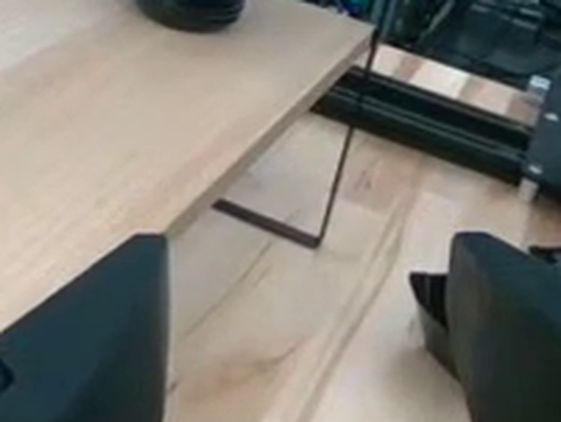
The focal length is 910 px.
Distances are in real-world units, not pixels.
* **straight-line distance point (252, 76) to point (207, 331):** 15.2 cm
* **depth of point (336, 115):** 73.9 cm
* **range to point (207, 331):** 49.3 cm
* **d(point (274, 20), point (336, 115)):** 26.9 cm
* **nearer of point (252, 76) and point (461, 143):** point (252, 76)
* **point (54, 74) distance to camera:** 37.3 cm
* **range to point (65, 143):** 32.8 cm
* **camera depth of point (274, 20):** 47.5 cm
